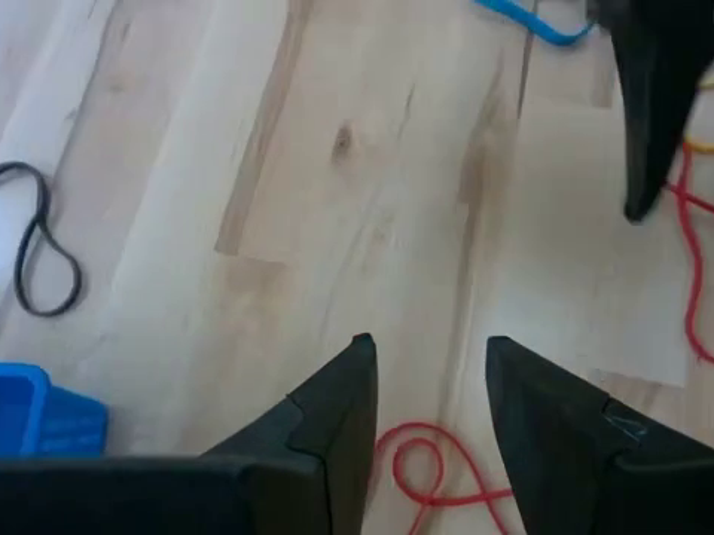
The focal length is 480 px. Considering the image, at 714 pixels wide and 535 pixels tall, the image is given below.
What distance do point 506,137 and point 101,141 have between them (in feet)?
0.68

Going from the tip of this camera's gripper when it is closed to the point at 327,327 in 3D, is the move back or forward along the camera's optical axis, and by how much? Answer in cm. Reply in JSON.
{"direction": "forward", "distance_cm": 11.0}

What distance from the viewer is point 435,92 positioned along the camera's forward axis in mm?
244

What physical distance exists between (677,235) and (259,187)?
0.20m

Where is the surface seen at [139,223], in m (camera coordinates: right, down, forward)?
(-0.106, -0.021, 0.243)

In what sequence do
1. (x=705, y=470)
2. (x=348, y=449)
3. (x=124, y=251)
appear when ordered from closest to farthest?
(x=705, y=470)
(x=348, y=449)
(x=124, y=251)

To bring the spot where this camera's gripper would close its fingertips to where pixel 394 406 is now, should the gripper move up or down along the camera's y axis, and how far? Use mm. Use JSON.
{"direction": "down", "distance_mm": 40}

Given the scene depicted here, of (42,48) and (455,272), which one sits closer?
(455,272)

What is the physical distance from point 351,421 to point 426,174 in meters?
0.18

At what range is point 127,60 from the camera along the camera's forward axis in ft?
0.89

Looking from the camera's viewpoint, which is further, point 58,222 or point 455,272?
point 58,222

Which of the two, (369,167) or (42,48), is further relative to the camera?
(42,48)

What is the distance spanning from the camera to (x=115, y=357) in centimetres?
22.6

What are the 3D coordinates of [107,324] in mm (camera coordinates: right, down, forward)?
(-115, 27, 231)

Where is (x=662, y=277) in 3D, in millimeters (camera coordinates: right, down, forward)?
(137, 4, 207)

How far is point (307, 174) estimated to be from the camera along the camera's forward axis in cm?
24.0

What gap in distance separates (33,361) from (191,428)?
8.3cm

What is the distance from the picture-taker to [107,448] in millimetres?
215

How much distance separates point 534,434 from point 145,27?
0.964ft

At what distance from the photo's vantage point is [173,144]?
0.25 metres

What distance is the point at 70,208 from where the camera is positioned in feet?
0.82

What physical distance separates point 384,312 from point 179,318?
9.5 centimetres

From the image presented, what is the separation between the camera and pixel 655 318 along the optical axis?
20.2cm

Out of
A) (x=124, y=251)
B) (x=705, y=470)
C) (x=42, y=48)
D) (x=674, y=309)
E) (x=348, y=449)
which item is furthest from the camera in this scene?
(x=42, y=48)

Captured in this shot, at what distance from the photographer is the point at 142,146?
10.01 inches

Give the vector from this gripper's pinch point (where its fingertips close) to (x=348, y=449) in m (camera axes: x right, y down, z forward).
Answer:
(-0.019, 0.007, -0.037)

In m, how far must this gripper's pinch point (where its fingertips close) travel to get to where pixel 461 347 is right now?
0.11
